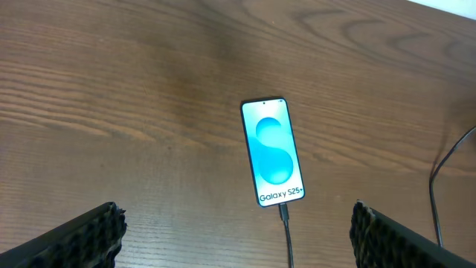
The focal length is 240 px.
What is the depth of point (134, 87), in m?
0.343
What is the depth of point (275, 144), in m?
0.366
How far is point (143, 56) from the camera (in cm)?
35.2
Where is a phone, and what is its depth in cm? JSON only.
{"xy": [265, 114], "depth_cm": 37.0}
